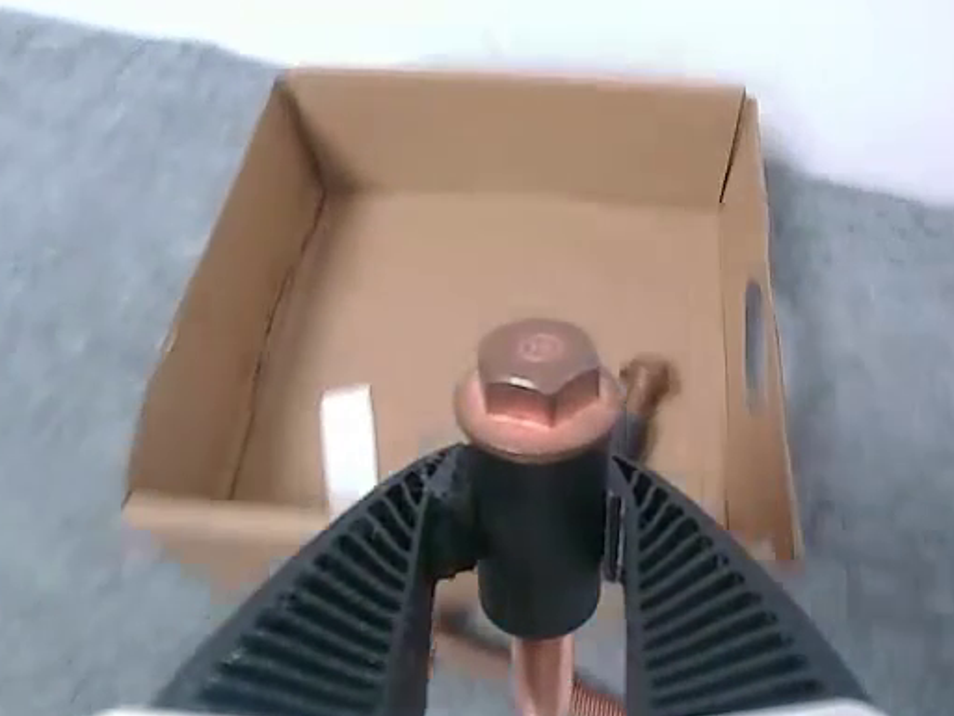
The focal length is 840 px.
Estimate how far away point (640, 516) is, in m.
0.112
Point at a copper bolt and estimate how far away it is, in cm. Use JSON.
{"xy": [540, 389], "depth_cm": 10.4}
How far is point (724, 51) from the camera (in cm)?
36.7
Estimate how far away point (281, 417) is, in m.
0.322
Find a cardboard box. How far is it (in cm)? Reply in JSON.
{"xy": [512, 134], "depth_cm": 35.4}
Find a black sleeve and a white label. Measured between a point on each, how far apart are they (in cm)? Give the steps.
Black sleeve: at (536, 547), depth ≈ 11.8 cm
White label: at (350, 432), depth ≈ 31.9 cm
Gap in the image plane ≈ 8.3 cm
Depth gap = 31.9 - 11.8 = 20.1 cm
Straight-line distance = √(gap in the image plane² + depth gap²) = √(8.3² + 20.1²) = 21.7 cm
